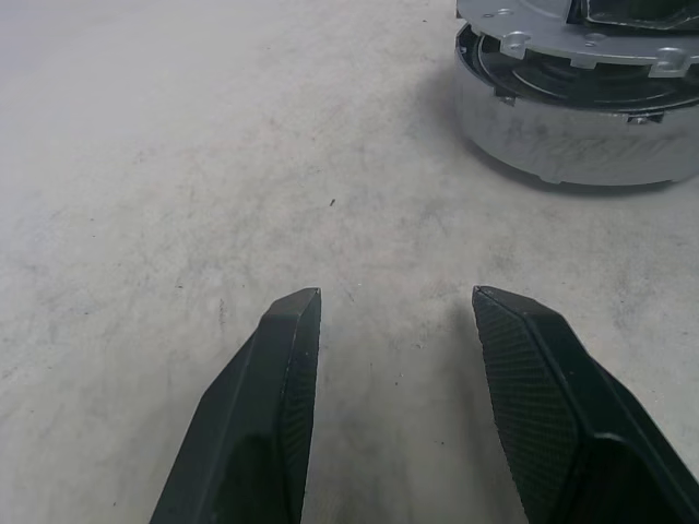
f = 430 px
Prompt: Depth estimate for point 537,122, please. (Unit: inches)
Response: about 4.6in

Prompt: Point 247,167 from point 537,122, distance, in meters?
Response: about 0.096m

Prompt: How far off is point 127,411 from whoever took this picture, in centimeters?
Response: about 10.9cm

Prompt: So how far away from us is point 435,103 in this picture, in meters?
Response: about 0.170m

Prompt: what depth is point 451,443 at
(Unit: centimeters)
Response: about 8.8cm

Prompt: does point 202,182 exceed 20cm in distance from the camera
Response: no

